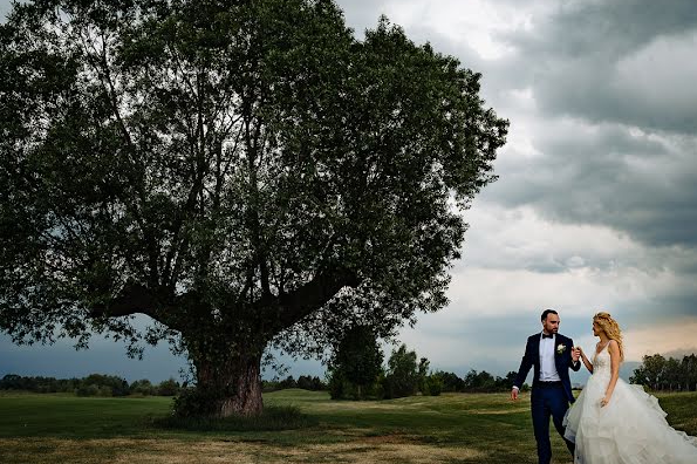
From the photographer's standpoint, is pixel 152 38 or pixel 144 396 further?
pixel 144 396

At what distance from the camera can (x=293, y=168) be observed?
28.8 m

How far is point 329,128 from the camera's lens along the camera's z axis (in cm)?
2857

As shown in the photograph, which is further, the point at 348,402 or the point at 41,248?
the point at 348,402

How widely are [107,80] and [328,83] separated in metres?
11.6

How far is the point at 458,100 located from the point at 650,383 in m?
43.3

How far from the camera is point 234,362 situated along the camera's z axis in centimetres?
3148

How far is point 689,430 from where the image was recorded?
22.8 metres

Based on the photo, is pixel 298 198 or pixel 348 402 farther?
pixel 348 402

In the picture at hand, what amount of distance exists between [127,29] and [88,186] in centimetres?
781

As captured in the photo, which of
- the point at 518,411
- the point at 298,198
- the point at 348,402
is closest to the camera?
the point at 298,198

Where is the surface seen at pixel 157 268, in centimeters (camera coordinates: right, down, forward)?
(-887, 169, 3096)

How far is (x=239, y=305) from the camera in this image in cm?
3064

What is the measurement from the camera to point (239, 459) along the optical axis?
778 inches

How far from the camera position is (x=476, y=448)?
74.7 feet

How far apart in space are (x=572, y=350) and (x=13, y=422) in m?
28.2

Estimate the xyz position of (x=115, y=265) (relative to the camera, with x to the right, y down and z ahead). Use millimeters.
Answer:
(-10330, 1454, 29701)

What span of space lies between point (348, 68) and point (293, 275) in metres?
9.98

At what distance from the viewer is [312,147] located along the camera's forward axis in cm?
2838

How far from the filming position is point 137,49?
2897 centimetres

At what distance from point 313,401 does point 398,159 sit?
3908cm

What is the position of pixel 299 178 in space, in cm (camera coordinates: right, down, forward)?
(-211, -236, 2810)

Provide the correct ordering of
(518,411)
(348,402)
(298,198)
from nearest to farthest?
(298,198) < (518,411) < (348,402)
